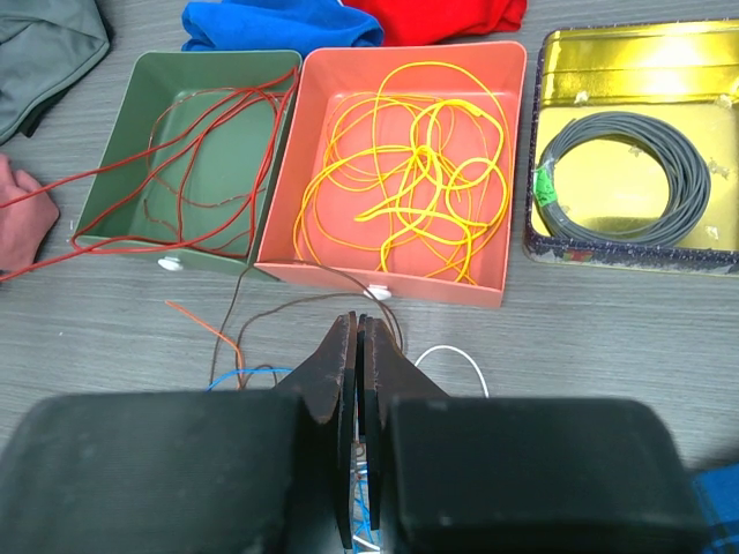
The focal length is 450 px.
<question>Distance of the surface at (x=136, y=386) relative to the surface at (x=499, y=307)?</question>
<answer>13.1 inches</answer>
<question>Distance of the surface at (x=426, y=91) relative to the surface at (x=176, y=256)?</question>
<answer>10.5 inches</answer>
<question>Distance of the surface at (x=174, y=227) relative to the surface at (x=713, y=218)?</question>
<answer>18.2 inches</answer>
